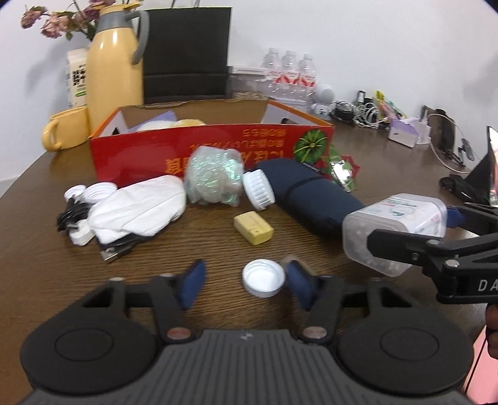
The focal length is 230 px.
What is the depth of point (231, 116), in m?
0.47
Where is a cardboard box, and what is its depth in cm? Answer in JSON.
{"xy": [249, 127], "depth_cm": 26.3}
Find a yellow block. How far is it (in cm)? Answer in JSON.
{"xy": [249, 224], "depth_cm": 20.1}
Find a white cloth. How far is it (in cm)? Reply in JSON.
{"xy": [140, 208], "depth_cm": 19.6}
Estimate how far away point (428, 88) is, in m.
0.84
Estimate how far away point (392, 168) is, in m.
0.41
